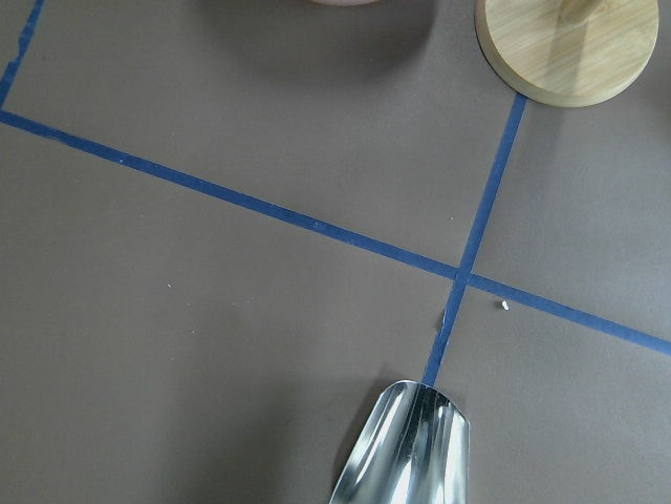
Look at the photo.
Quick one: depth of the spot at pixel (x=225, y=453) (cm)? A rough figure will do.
It's roughly 37 centimeters from the lens.
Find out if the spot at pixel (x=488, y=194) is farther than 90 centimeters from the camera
no
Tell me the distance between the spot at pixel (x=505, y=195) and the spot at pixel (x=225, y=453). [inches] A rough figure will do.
Roughly 12 inches in a straight line.
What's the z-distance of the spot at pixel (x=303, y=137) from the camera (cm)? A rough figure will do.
Around 39 centimeters.
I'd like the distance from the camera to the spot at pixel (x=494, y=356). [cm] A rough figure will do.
Roughly 38 centimeters from the viewpoint.
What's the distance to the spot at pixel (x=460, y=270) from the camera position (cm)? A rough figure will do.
I'd estimate 38 centimeters.
